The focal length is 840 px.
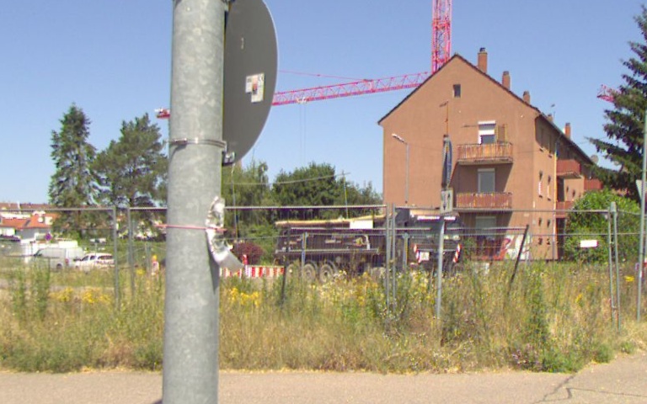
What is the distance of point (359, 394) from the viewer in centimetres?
832

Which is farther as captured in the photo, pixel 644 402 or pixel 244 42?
pixel 644 402

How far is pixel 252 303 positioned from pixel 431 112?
42570 millimetres

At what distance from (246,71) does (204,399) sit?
587 centimetres

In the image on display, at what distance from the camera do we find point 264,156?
67219 mm

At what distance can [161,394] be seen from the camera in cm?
823

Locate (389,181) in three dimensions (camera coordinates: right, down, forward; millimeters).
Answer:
(4091, -1229, 53181)

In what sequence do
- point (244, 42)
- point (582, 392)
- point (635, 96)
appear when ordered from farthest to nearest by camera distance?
point (635, 96) > point (582, 392) > point (244, 42)

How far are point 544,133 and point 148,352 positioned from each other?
44960 millimetres

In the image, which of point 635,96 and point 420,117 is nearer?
point 420,117

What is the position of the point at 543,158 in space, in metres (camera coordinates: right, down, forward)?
(13.27, -2.49, 51.58)

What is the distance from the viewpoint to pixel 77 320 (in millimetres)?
9790

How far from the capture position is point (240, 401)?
795 cm

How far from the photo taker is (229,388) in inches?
336

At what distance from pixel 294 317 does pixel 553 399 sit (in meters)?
3.47

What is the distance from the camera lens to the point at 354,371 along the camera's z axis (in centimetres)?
959

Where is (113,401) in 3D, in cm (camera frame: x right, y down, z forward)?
(-202, 184, 780)

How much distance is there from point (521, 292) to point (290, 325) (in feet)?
10.4

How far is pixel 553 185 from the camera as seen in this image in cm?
5581

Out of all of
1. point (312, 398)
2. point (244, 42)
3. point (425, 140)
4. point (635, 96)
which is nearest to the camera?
point (244, 42)

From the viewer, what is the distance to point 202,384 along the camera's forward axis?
28.6 feet

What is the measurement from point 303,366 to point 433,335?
1.79m

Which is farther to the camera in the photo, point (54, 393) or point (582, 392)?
point (582, 392)
